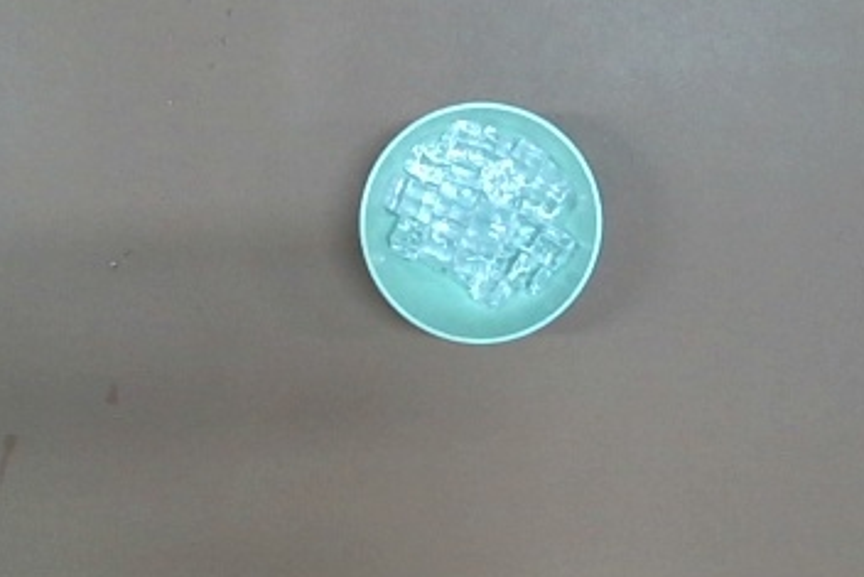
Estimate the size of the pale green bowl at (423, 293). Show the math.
Physical size ≈ 13.6 cm
Edge pixels: (359, 223), (600, 223)
Size in pixels = 600 - 359 = 241 px
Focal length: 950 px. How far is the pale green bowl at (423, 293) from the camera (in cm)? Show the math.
Depth = focal length × physical size / size in pixels = 950 × 13.6 / 241 = 53.6 cm
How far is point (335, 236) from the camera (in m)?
0.585
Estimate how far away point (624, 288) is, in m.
0.587
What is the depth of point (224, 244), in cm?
58.7
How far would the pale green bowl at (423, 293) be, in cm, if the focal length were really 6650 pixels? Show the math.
Depth = focal length × physical size / size in pixels = 6650 × 13.6 / 241 = 375.3 cm
